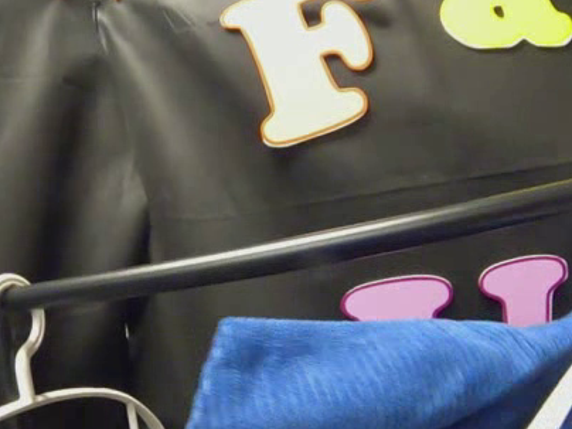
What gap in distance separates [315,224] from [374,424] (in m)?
0.53

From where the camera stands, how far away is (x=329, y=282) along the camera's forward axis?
0.63 m

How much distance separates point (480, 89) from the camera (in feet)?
2.02

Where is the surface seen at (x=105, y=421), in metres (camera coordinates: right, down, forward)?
(-0.233, 0.328, 0.529)

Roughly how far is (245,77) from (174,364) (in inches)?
21.37

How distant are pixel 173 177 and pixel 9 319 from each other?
0.53 meters

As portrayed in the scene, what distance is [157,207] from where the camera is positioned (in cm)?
72.9

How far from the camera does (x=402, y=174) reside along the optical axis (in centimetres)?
63.0

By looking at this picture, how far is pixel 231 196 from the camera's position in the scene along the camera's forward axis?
0.70 meters

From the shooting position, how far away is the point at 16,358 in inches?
8.49

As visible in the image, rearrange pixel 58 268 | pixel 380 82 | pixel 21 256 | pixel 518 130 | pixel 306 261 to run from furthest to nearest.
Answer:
pixel 380 82 → pixel 518 130 → pixel 58 268 → pixel 21 256 → pixel 306 261

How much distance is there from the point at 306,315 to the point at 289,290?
46 millimetres

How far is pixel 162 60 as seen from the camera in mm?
796

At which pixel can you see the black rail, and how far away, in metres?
(319, 244), 0.211 metres

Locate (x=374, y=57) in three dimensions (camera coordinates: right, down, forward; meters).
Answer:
(0.153, -0.275, 0.670)

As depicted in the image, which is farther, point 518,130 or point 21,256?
point 518,130

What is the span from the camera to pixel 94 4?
878mm

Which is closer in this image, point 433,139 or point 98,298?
point 98,298
